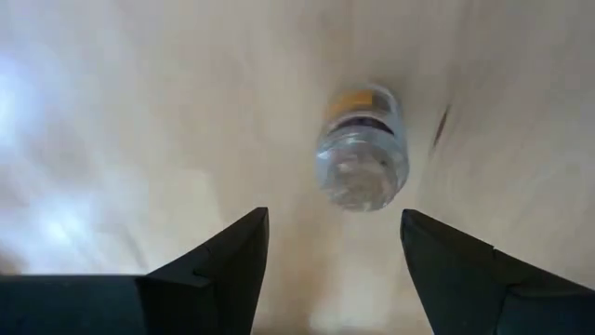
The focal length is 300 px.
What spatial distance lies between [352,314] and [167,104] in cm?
24.5

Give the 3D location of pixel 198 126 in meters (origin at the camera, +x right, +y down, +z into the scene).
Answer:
(-0.061, -0.027, 0.180)

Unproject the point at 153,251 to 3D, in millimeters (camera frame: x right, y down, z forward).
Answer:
(-135, 74, 275)

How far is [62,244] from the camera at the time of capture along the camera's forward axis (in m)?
0.294

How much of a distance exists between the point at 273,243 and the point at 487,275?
18.8cm

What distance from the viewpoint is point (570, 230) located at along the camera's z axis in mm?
182

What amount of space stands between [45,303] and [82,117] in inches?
7.68

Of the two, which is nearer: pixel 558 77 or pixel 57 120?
pixel 558 77

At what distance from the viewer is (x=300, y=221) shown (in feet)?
0.713

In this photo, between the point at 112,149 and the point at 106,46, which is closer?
the point at 106,46

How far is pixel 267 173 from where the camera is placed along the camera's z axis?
7.63 inches

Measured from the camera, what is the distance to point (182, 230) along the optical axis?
0.247 meters

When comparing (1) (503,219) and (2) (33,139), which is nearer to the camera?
(1) (503,219)

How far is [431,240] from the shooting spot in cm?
8.3

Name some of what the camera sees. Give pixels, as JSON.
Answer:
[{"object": "small clear jar", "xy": [363, 149]}]

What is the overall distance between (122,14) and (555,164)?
0.234 m

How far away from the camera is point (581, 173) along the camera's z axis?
0.518 ft

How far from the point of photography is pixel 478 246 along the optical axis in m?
0.075
